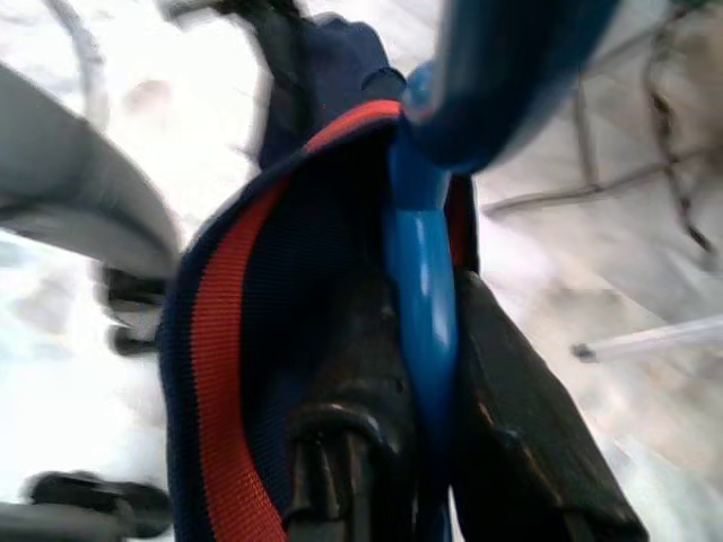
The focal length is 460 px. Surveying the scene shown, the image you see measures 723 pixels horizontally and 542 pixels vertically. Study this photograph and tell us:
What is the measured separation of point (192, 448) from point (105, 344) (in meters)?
0.871

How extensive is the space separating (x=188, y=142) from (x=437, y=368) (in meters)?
1.066

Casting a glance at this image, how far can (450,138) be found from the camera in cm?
6.6

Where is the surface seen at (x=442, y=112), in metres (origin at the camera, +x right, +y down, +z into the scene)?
(0.011, -0.022, 0.064)

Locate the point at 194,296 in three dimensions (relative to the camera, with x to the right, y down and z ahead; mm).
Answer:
(-31, 6, 85)

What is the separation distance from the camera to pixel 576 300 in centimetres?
104.8

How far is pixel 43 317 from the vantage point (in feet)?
2.728

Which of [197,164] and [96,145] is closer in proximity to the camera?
[96,145]

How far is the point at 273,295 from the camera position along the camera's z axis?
9.6cm

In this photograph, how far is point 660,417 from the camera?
3.168 feet

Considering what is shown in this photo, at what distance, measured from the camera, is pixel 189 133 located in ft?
3.349

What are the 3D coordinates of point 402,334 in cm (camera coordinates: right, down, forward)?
(0.6, 1.0, 7.0)

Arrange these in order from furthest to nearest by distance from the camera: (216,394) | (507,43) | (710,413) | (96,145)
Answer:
(710,413) → (96,145) → (216,394) → (507,43)

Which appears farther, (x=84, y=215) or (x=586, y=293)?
(x=586, y=293)

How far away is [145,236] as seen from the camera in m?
0.392

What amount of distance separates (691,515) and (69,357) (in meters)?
1.218

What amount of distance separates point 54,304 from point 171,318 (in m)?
0.934

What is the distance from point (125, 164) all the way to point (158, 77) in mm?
843

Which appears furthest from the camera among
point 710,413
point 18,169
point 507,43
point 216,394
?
point 710,413

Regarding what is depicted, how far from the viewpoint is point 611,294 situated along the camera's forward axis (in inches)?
42.39

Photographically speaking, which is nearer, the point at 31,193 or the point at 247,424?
the point at 247,424

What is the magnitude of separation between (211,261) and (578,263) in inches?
45.34

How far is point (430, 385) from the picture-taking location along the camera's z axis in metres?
0.065
